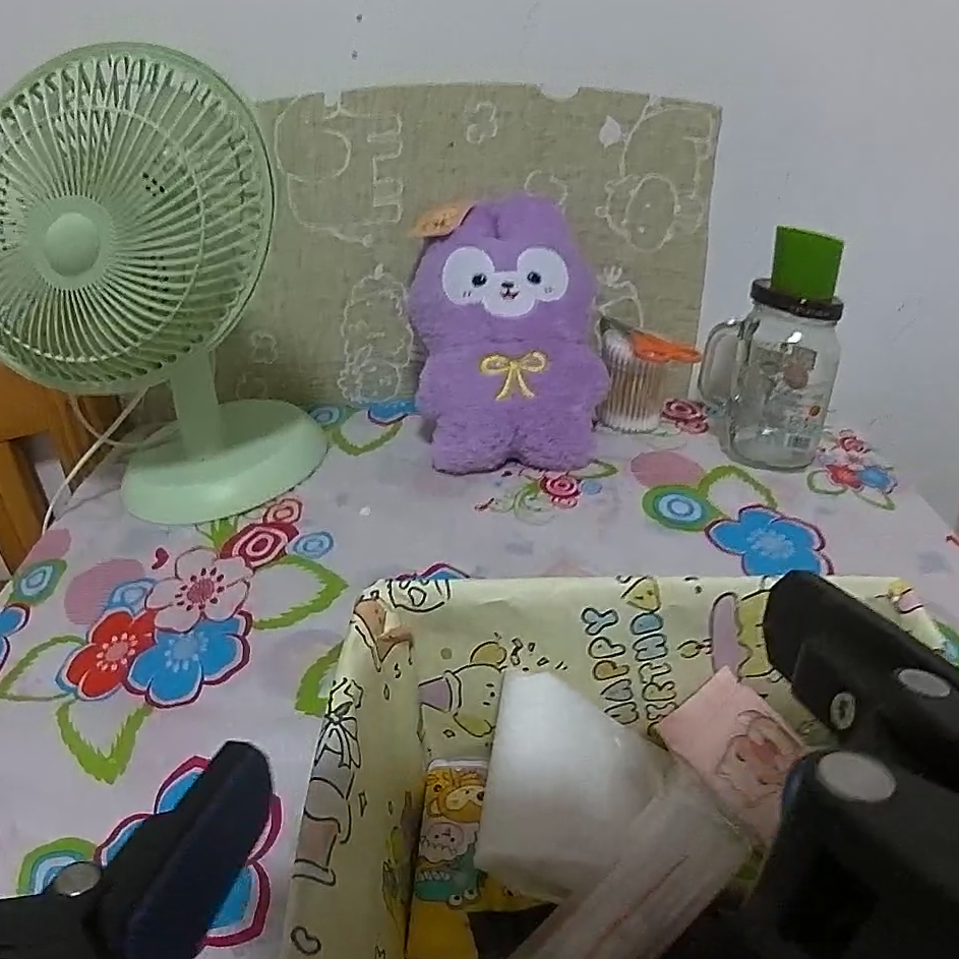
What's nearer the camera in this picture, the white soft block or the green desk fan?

the white soft block

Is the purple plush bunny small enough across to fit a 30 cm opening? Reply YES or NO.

YES

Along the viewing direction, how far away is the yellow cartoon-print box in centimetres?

14.4 cm

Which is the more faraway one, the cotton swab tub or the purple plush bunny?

the cotton swab tub

